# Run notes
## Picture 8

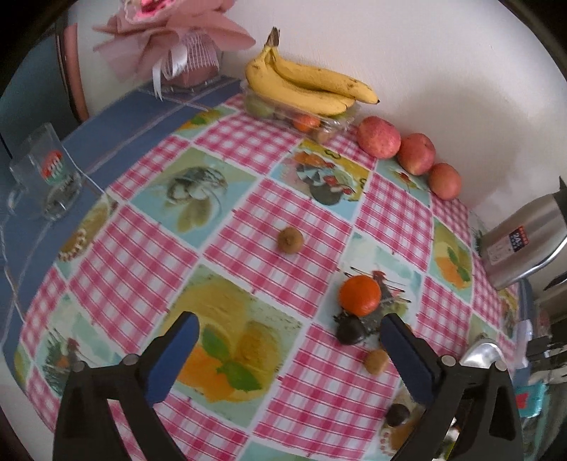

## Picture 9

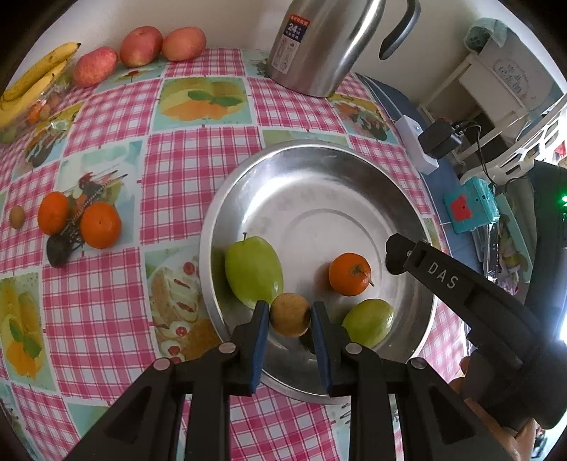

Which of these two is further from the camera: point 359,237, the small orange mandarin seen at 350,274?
Point 359,237
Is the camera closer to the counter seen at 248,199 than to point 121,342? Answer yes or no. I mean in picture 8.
No
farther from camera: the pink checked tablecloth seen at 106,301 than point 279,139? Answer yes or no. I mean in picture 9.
No
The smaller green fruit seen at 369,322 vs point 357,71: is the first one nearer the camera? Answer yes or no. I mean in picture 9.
Yes
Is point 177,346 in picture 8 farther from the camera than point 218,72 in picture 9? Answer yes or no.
No
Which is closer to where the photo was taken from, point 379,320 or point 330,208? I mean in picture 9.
Point 379,320
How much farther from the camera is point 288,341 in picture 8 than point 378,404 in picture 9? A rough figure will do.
13 centimetres
